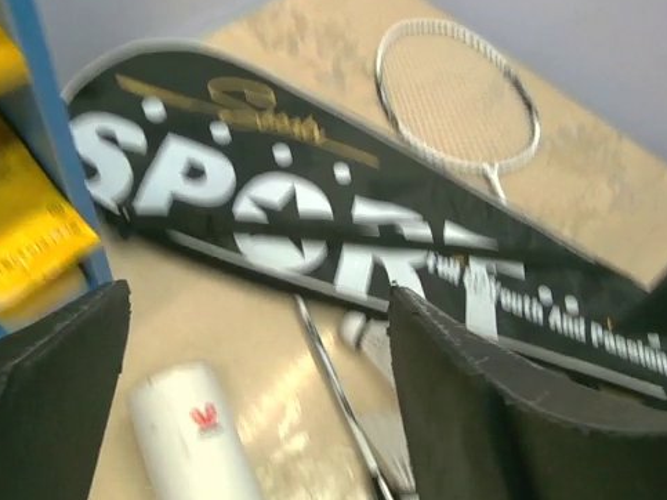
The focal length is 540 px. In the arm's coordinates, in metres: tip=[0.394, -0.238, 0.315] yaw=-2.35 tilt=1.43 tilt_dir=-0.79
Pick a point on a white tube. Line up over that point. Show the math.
White tube: at (202, 477)
Where the gripper would land: (228, 451)
Offset right in the picture ≈ -0.016 m
Offset up in the picture ≈ -0.015 m
Picture right, in the arm's axes = (cos(yaw), sin(yaw)) = (cos(-2.35), sin(-2.35)) = (-0.703, -0.711)
Picture up, in the arm's axes = (-sin(yaw), cos(yaw)) = (0.711, -0.703)
Move = offset right · picture right + offset up · picture up = -0.016 · (-0.703, -0.711) + (-0.015) · (0.711, -0.703) = (0.001, 0.022) m
Target = tip + move = (0.394, -0.238) + (0.001, 0.022) = (0.395, -0.216) m
Length of the move = √(0.001² + 0.022²) = 0.022 m
Lined up before the move (within 0.02 m)? 0.022 ≥ 0.02, so no
